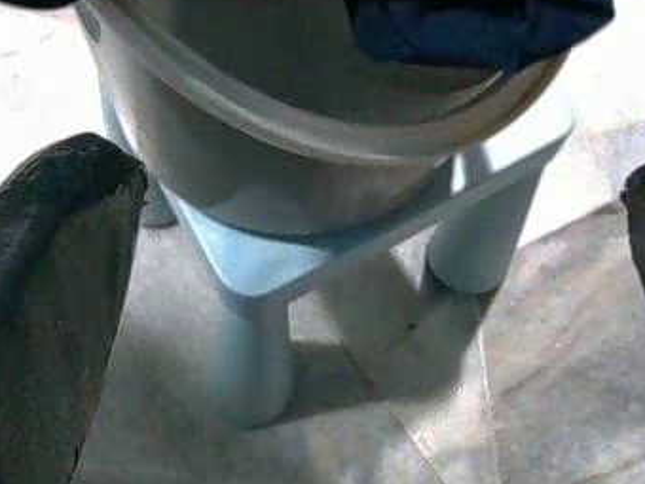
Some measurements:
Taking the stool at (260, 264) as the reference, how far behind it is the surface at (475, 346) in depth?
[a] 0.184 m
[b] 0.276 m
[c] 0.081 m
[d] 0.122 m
b
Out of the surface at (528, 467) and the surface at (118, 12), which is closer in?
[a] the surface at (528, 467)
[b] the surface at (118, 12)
b
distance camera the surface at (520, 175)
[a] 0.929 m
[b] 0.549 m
b
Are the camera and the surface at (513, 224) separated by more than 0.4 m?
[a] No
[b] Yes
b
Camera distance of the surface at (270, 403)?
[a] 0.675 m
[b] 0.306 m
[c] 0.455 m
a
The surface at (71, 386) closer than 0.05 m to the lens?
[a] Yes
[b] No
b
